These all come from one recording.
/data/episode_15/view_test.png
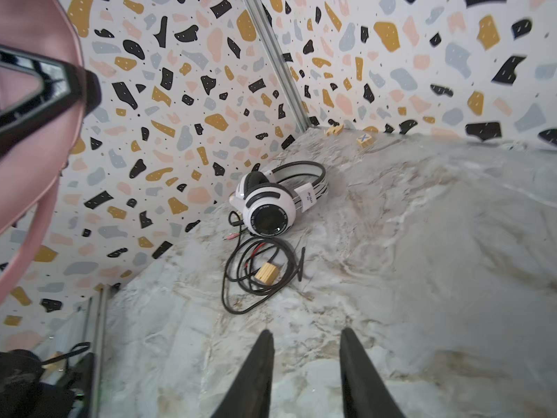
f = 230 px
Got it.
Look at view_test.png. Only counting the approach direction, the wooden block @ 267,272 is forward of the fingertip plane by 24 cm.
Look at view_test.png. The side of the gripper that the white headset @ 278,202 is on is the left.
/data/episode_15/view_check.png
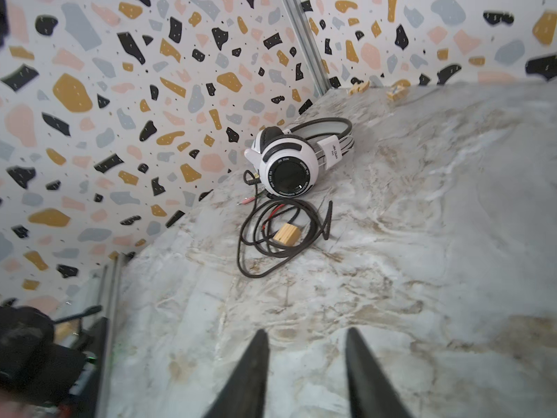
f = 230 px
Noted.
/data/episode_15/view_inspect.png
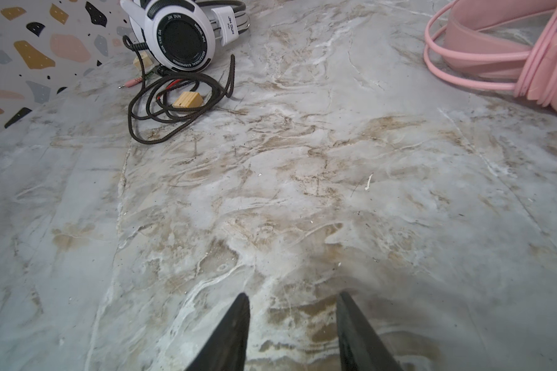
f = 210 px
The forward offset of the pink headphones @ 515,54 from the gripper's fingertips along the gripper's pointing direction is 15 cm.
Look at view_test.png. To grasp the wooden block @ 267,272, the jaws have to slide left.
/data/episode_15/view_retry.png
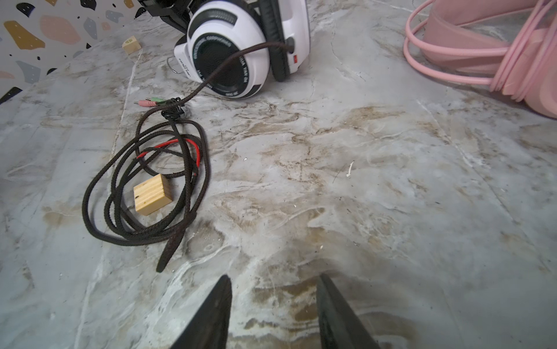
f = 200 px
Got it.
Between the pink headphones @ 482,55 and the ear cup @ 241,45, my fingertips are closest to the ear cup.
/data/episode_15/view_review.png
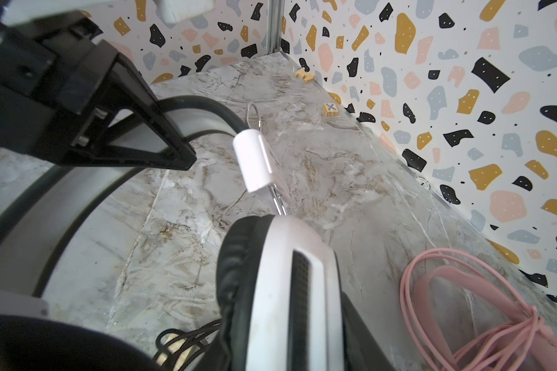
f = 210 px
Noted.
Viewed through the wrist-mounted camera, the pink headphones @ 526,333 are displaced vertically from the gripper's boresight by 18 cm down.
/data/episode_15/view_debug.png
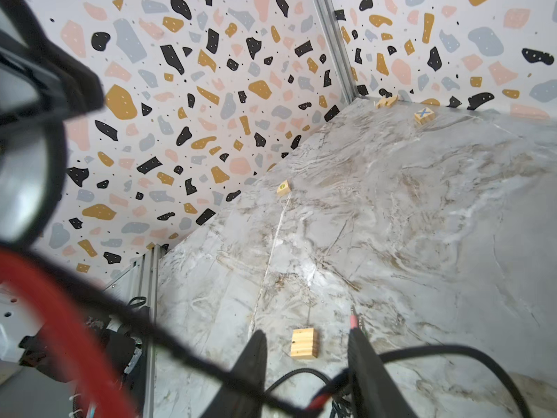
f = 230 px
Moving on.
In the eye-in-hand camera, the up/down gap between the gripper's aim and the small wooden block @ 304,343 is 19 cm down.
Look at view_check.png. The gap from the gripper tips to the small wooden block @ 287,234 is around 25 cm.
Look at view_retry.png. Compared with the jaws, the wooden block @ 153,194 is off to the left.
